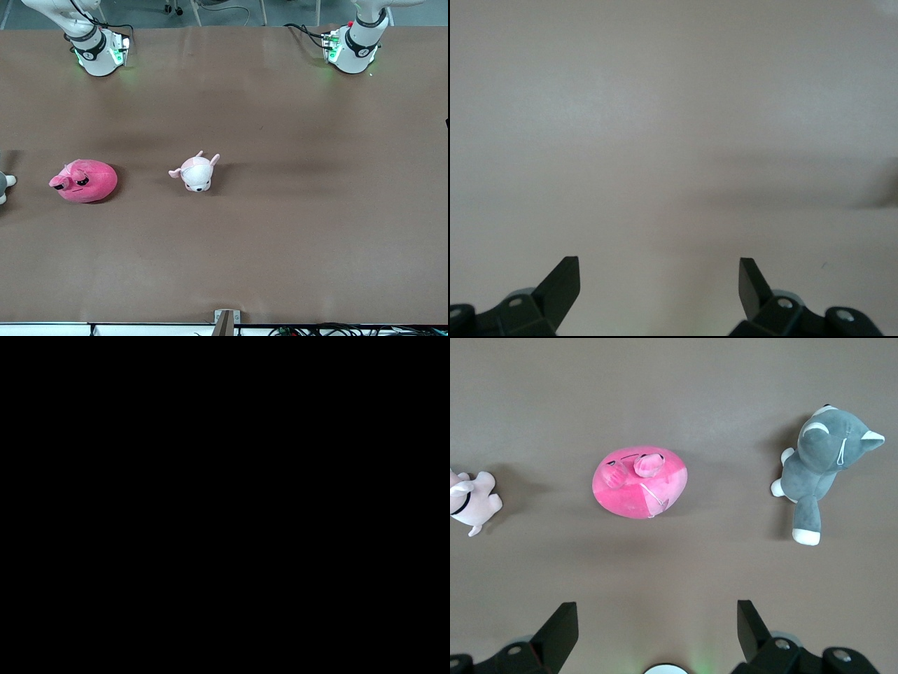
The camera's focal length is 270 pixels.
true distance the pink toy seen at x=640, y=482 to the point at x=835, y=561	0.52 m
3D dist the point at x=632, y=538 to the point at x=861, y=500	0.55 m
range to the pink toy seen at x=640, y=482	0.48 m
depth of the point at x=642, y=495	0.49 m
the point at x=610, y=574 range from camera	0.67 m
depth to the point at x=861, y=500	0.63 m
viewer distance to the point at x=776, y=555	0.66 m
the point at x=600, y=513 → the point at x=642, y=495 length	0.20 m
